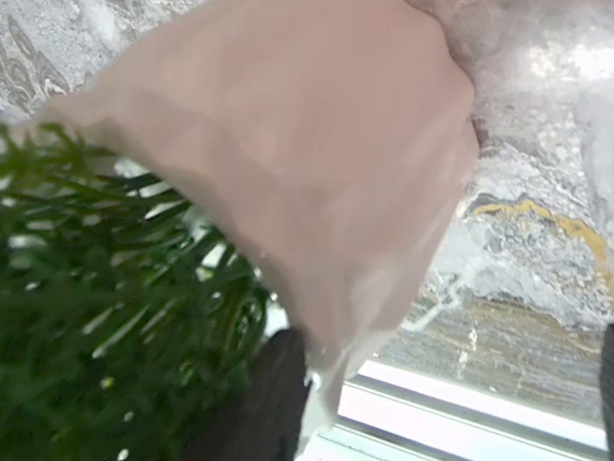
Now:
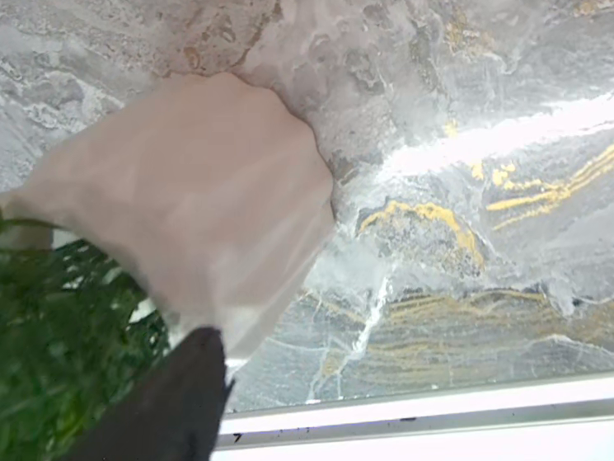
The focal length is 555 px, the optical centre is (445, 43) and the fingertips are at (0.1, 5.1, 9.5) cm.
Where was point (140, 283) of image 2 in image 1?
[278, 294]
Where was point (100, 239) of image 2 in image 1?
[236, 225]
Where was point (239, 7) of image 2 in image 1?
out of view
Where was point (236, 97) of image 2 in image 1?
[401, 24]
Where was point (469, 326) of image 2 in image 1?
[564, 355]
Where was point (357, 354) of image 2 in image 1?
[413, 326]
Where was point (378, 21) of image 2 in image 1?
out of view
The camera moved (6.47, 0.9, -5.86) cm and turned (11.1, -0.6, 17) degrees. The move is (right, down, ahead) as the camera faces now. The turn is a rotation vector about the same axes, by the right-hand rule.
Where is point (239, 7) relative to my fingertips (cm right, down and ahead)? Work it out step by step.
In image 1: out of view, so can't triangulate
Depth by eye ≈ 21.0 cm
Right of the camera = (x - centre x) × depth / focal length = (239 - 445) × 21.0 / 555 = -7.8 cm
Down from the camera = (y - centre y) × depth / focal length = (7 - 43) × 21.0 / 555 = -1.4 cm
From the fingertips = (right, down, depth) - fingertips = (-7.8, -1.4, 21.0) - (0.1, 5.1, 9.5) = (-7.9, -6.5, 11.5) cm
Between the fingers? no
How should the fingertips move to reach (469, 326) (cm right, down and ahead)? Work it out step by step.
In image 1: (564, 355)
Lens distortion: small
Without the rotation = (564, 355) rotated by (-11.1, 0.6, -17) degrees = (702, 456)
Shift in x = 702 - 469 = 233 px
Pixels from centre = 702 - 445 = 257 px
Depth = (focal length × move right - pixels from centre × move ahead) / shift = (555 × 6.47 - 257 × (-5.86)) / 233 = (3590.85 - (-1506.02)) / 233 = 5096.87 / 233 = 21.9 cm
Right of the camera ≈ 0.9 cm
Down from the camera ≈ 10.4 cm
From the fingertips = (right, down, depth) - fingertips = (0.9, 10.4, 21.9) - (0.1, 5.1, 9.5) = (0.8, 5.3, 12.4) cm
Between the fingers? no
